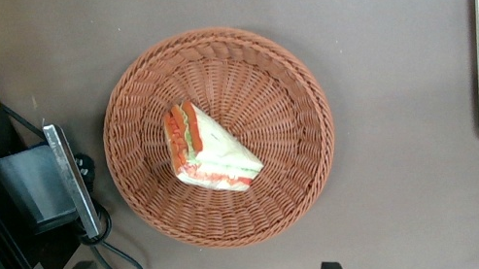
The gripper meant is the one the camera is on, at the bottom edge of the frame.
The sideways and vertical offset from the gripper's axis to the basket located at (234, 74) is 1 centimetre right and 9 centimetres up.
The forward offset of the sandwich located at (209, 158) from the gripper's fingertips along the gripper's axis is 26 centimetres.
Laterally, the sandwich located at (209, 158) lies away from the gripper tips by 2 centimetres left.
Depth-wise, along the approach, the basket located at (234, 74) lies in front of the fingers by 35 centimetres.
